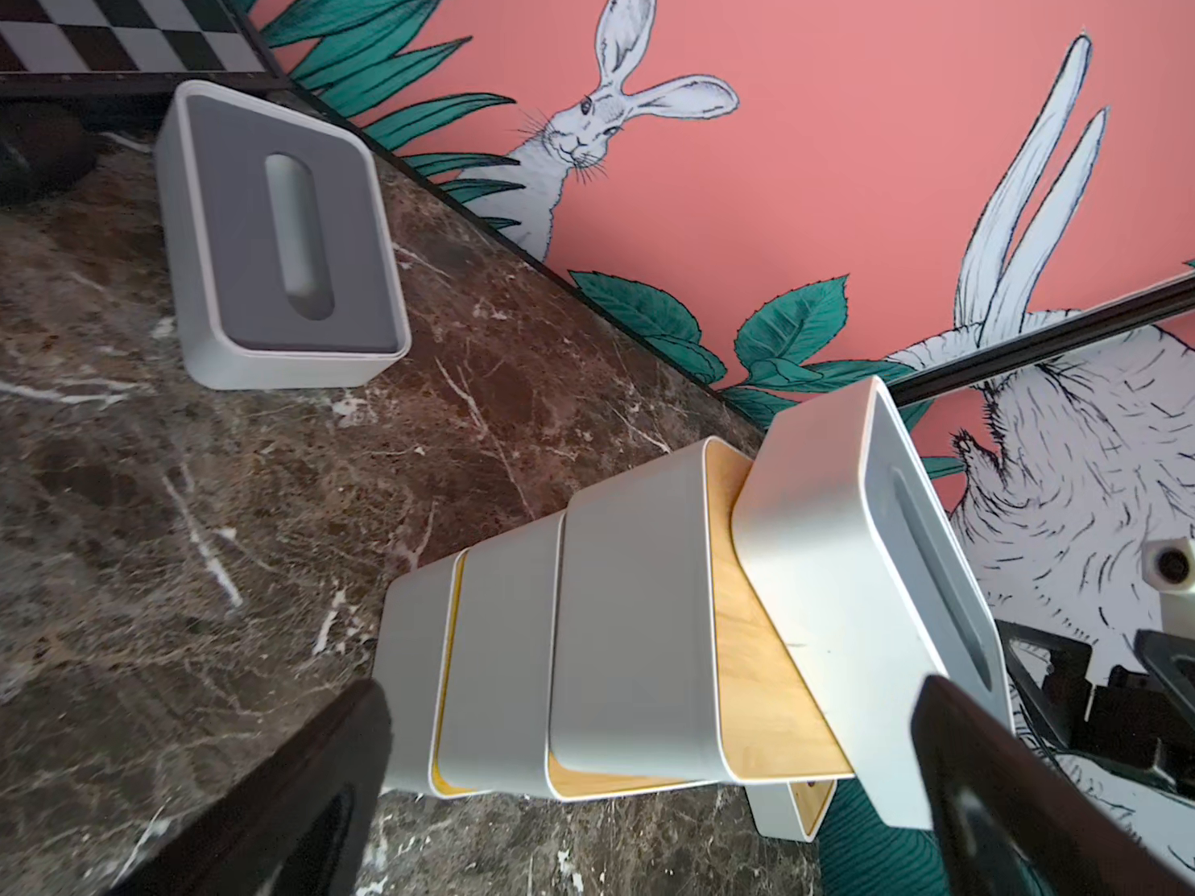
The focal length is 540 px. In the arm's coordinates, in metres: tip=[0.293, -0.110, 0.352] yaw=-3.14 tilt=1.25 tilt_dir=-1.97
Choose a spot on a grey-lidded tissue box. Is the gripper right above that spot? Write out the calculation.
Grey-lidded tissue box: at (291, 310)
Going straight down, the gripper lands at: (137, 760)
Offset right in the picture ≈ -0.030 m (measured parallel to the ground, though from here the point appears right of the landing spot)
Offset up in the picture ≈ 0.231 m
Picture right, in the arm's axes = (cos(yaw), sin(yaw)) = (cos(-3.14), sin(-3.14)) = (-1.000, -0.002)
Picture up, in the arm's axes = (-sin(yaw), cos(yaw)) = (0.002, -1.000)
Move = offset right · picture right + offset up · picture up = -0.030 · (-1.000, -0.002) + 0.231 · (0.002, -1.000) = (0.030, -0.231) m
Goal = tip + move = (0.293, -0.110) + (0.030, -0.231) = (0.323, -0.341) m
Distance to move = √(0.030² + (-0.231)²) = 0.233 m
Lined up (within 0.02 m)? 0.233 ≥ 0.02, so no
